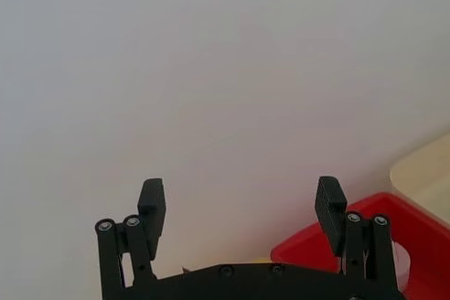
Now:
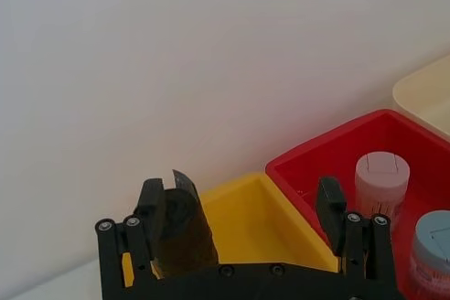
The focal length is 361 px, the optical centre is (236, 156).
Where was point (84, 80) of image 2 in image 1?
[101, 180]
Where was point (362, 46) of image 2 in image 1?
[358, 134]
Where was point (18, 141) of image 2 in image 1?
[36, 237]
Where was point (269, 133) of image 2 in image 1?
[273, 218]
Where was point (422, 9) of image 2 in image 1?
[410, 99]
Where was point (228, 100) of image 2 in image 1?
[233, 189]
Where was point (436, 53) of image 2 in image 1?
[428, 136]
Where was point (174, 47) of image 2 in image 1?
[183, 146]
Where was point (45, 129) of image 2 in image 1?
[62, 225]
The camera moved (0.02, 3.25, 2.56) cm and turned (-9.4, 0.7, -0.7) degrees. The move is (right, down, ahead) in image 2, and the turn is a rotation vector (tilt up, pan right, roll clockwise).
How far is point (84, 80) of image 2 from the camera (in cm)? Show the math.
Same point in image 1: (101, 180)
Lens distortion: small
With the camera's turn undone = (101, 180) rotated by (9.4, -0.7, 0.7) degrees = (96, 119)
Parallax in y = 119 − 80 = 39 px
Pixels from centre = 119 − 156 = -37 px
Depth = (focal length × move down − pixels from centre × move ahead) ÷ parallax = (361 × 3.25 − (-37) × 2.56) ÷ 39 = (1173.25 − (-94.72)) ÷ 39 = 1267.97 ÷ 39 = 32.5 cm
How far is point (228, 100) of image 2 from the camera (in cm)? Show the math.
Same point in image 1: (233, 189)
Lens distortion: small
With the camera's turn undone = (233, 189) rotated by (9.4, -0.7, 0.7) degrees = (229, 130)
Parallax in y = 130 − 100 = 30 px
Pixels from centre = 130 − 156 = -26 px
Depth = (focal length × move down − pixels from centre × move ahead) ÷ parallax = (361 × 3.25 − (-26) × 2.56) ÷ 30 = (1173.25 − (-66.56)) ÷ 30 = 1239.81 ÷ 30 = 41.3 cm
